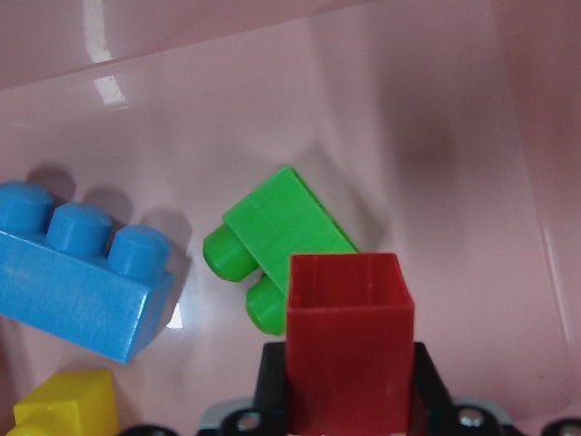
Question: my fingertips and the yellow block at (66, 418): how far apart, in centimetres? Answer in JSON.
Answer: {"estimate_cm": 15}

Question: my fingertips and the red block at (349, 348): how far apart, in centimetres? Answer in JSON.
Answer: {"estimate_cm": 3}

